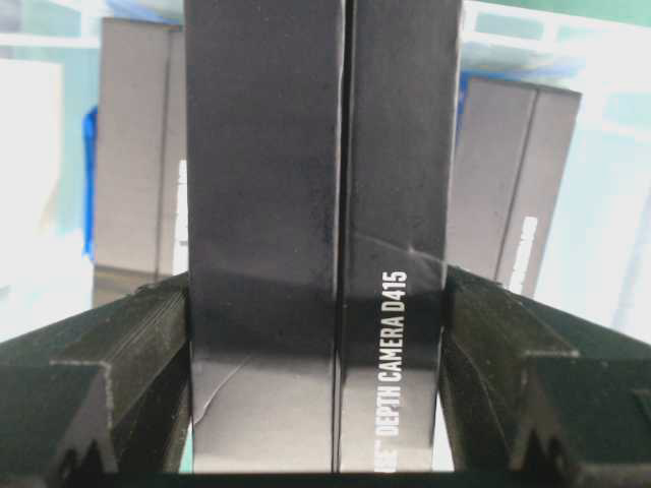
[INFO] viewer distance to point column 85, row 130: 14.3 inches
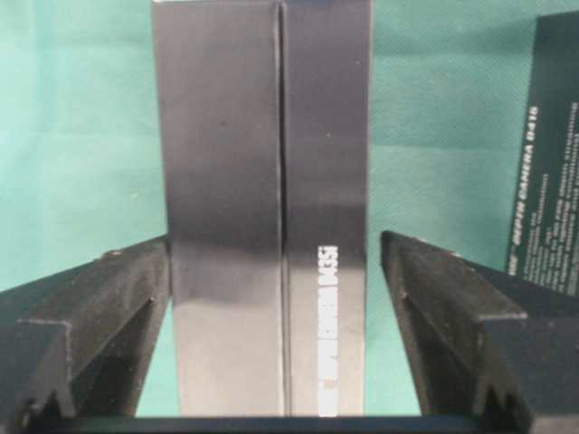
[INFO] viewer distance to point column 15, row 316: 3.8 inches
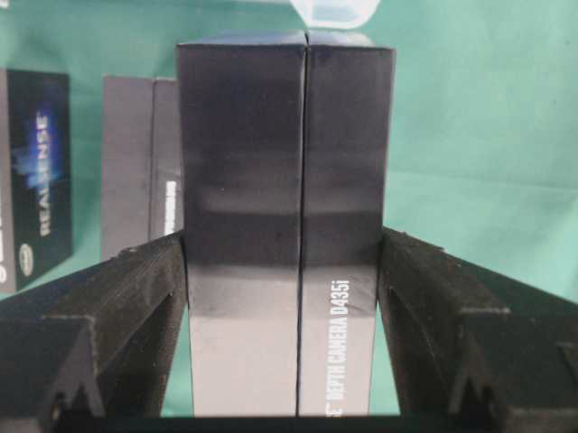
[INFO] viewer distance to point column 489, row 200: 17.2 inches
